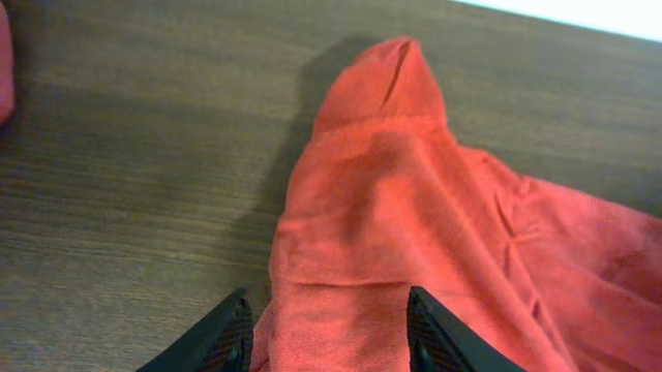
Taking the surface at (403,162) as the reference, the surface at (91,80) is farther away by 1.3 inches.
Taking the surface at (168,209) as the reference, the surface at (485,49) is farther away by 3.5 inches.
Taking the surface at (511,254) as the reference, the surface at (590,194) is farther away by 2.1 inches.
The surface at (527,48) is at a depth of 11.8 inches.
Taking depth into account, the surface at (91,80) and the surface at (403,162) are 8.3 inches apart.
